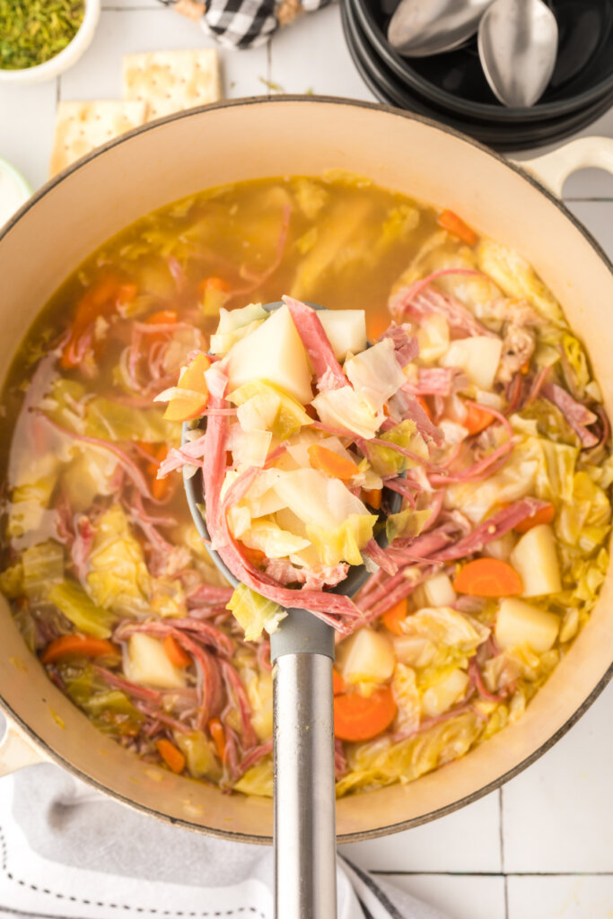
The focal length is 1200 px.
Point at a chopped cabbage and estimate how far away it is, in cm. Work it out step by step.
Position in the image: (408, 755)
Edges: (337, 786), (482, 727)
Size in the image = √((482 − 337)² + (786 − 727)²) = 157 px
Real size ≈ 6.5 cm
Distance = focal length × real size / size in the image = 1200 × 6.5 / 157 = 49.7 cm
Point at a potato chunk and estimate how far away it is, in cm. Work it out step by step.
Position in the image: (273, 357)
Edges: (240, 340), (310, 379)
Size in the image = √((310 − 240)² + (379 − 340)²) = 80 px
Real size ≈ 2.6 cm
Distance = focal length × real size / size in the image = 1200 × 2.6 / 80 = 39.0 cm
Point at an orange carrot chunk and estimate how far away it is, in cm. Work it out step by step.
Position in the image: (77, 648)
Edges: (43, 651), (115, 645)
Size in the image = √((115 − 43)² + (651 − 645)²) = 72 px
Real size ≈ 3.0 cm
Distance = focal length × real size / size in the image = 1200 × 3.0 / 72 = 50.0 cm
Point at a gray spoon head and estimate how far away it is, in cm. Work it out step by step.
Position in the image: (200, 519)
Edges: (184, 471), (369, 573)
Size in the image = √((369 − 184)² + (573 − 471)²) = 211 px
Real size ≈ 7.4 cm
Distance = focal length × real size / size in the image = 1200 × 7.4 / 211 = 42.1 cm
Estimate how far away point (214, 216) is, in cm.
53.3
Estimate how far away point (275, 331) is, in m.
0.399
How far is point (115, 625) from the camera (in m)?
0.502
